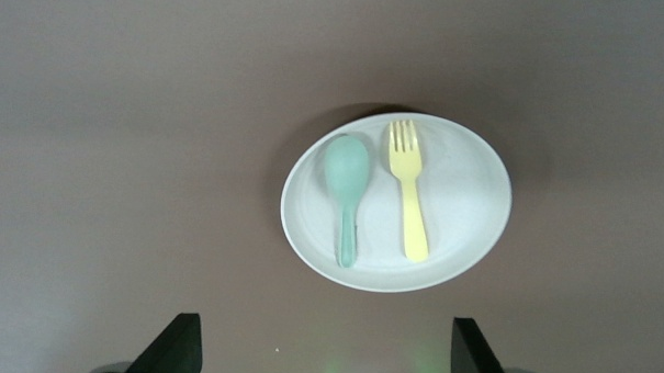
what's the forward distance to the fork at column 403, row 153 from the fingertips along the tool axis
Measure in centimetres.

19.2

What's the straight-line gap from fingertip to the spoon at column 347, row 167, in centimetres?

19.7

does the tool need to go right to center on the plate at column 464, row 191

yep

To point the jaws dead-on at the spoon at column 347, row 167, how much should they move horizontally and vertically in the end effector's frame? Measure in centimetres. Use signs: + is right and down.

(0.4, -5.7)

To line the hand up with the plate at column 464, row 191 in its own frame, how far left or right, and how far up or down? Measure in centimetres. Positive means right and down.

(11.0, -3.2)

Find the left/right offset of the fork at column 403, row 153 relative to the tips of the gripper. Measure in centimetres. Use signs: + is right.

5.0

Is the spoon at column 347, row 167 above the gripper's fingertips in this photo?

yep

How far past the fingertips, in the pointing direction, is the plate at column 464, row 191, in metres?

0.228

